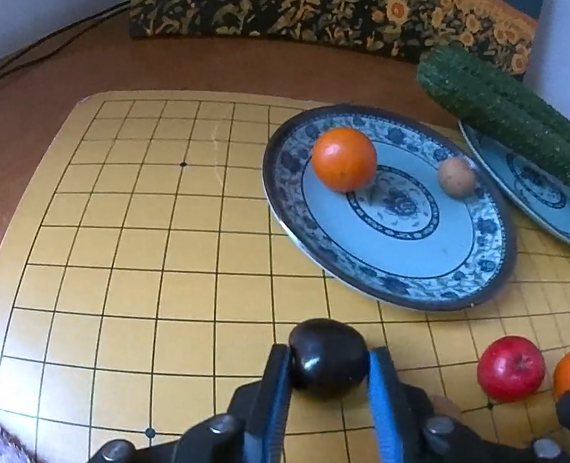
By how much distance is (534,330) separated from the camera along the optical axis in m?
0.15

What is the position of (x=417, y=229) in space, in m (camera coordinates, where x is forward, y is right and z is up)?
(0.180, 0.070, 0.002)

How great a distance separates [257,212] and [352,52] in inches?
10.23

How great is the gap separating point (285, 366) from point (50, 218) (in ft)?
0.45

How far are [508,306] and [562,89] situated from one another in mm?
471

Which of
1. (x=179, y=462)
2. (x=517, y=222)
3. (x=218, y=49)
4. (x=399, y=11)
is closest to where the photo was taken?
(x=179, y=462)

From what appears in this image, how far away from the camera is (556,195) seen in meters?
0.24

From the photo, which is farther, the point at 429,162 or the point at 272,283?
the point at 429,162

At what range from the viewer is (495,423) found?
120 mm

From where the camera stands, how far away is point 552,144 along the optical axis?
0.21 metres

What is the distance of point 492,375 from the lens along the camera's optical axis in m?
0.12

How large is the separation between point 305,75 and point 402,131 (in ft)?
0.35

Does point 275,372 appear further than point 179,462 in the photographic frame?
Yes

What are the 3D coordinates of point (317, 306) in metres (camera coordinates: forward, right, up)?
(0.147, 0.013, -0.031)

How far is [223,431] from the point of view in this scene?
0.239 ft

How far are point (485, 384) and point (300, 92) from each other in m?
0.23

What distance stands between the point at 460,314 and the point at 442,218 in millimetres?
58

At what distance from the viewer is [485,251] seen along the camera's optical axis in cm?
17.5

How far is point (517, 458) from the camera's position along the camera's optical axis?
0.188 ft

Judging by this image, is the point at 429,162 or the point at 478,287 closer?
the point at 478,287

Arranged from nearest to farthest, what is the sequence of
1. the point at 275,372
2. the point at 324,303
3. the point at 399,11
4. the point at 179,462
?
the point at 179,462
the point at 275,372
the point at 324,303
the point at 399,11

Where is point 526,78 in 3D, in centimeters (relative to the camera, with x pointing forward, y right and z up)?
(43.8, 37.5, 25.8)

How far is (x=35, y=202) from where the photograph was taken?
157 mm
